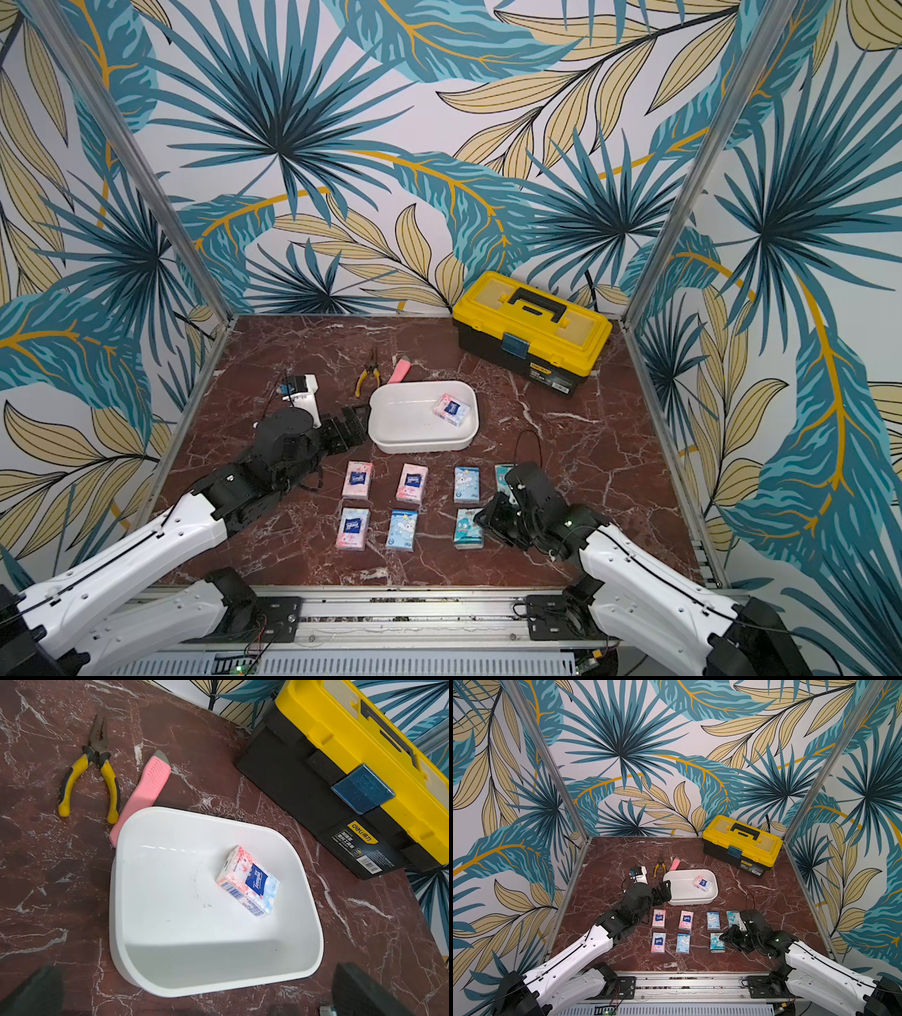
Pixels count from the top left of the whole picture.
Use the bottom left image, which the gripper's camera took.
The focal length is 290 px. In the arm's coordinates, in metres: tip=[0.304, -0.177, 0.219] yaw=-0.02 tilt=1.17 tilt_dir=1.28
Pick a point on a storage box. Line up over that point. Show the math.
Storage box: at (208, 986)
Spot straight below the gripper: (66, 1010)
Offset right in the picture ~ 0.098 m
Offset up in the picture ~ 0.016 m
Picture right, in the arm's axes = (cos(yaw), sin(yaw)) = (cos(-0.02), sin(-0.02)) = (1.000, -0.020)
Picture up, in the arm's axes = (-sin(yaw), cos(yaw)) = (0.020, 1.000)
Move = offset right * picture right + offset up * picture up = 0.098 * (1.000, -0.020) + 0.016 * (0.020, 1.000) = (0.098, 0.014) m
Goal = tip + move = (0.304, -0.177) + (0.098, 0.014) = (0.402, -0.163) m
Length of the move = sqrt(0.098**2 + 0.014**2) = 0.099 m
Already lined up (within 0.02 m)? 0.099 >= 0.02, so no
